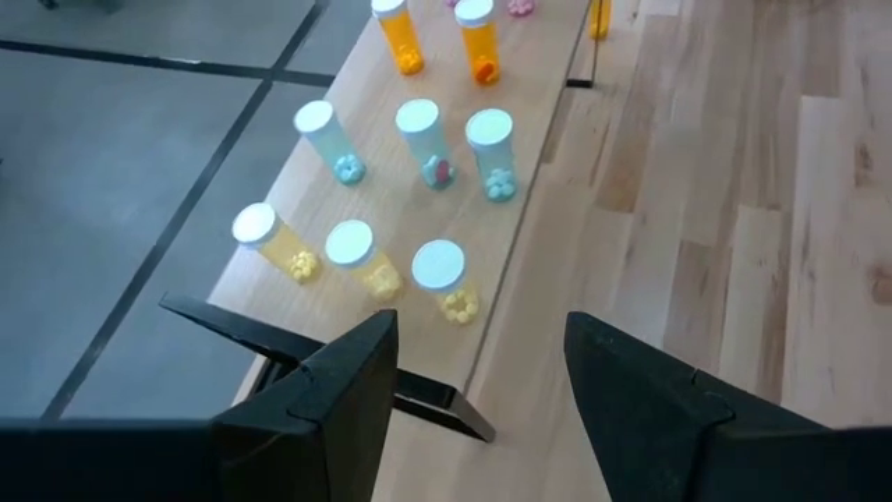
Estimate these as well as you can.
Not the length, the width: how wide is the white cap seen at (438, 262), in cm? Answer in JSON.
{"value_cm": 2.6}

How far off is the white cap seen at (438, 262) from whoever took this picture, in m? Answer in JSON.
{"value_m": 0.221}

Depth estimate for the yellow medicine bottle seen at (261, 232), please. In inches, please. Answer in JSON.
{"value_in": 10.0}

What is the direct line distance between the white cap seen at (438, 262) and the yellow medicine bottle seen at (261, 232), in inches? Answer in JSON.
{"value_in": 4.2}

